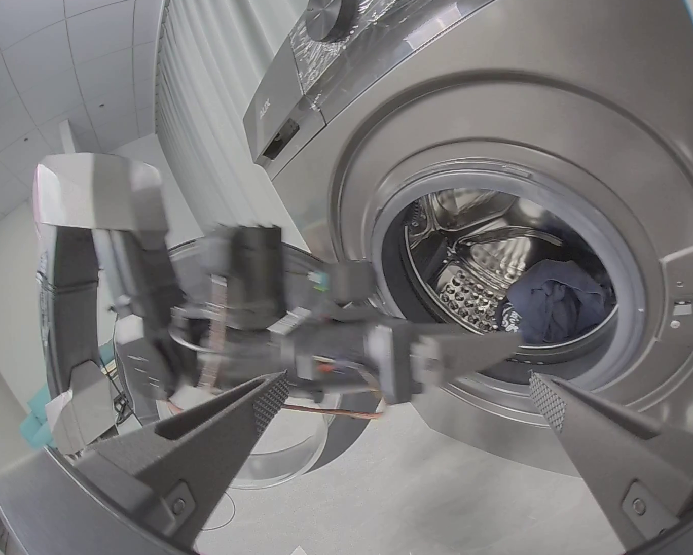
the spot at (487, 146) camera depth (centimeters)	16.4
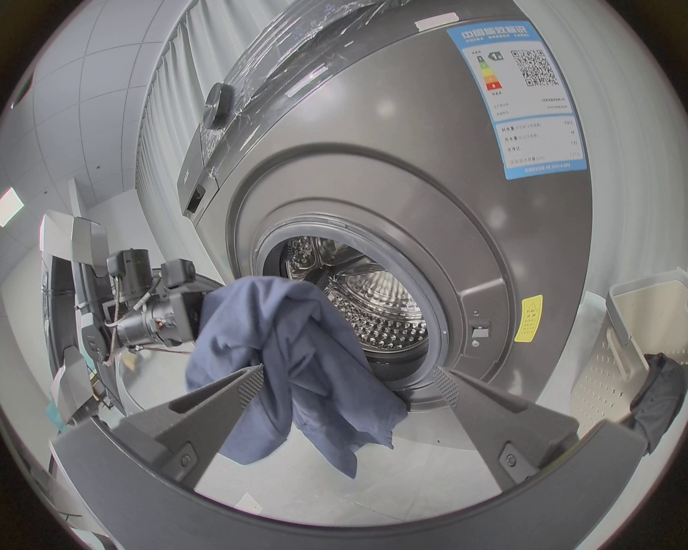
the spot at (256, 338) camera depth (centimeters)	14.4
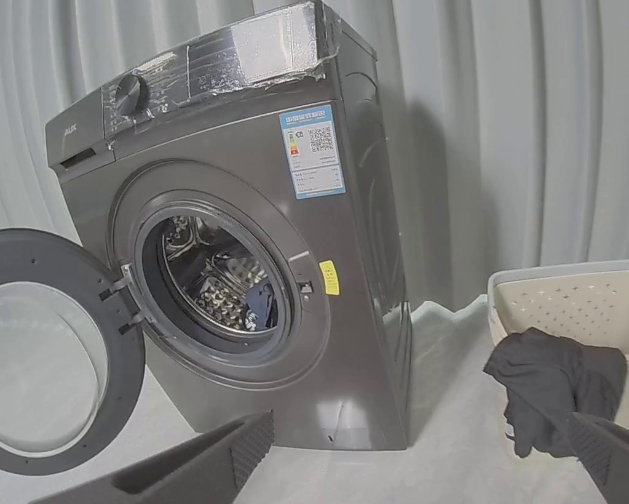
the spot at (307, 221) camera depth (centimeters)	44.0
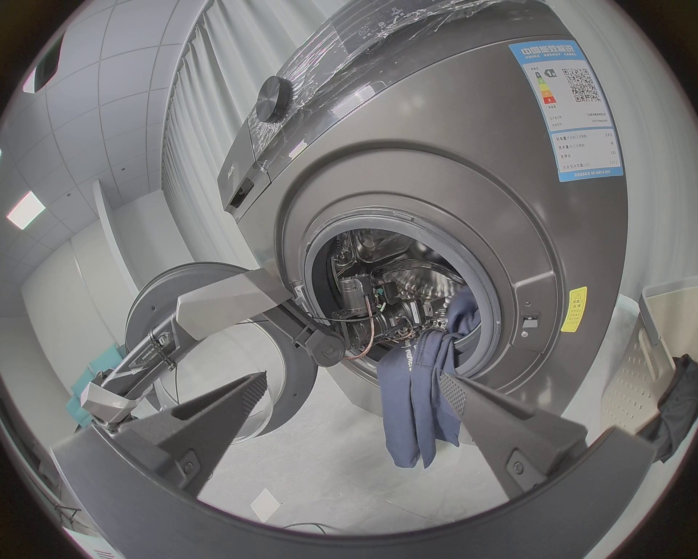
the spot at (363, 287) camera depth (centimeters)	32.3
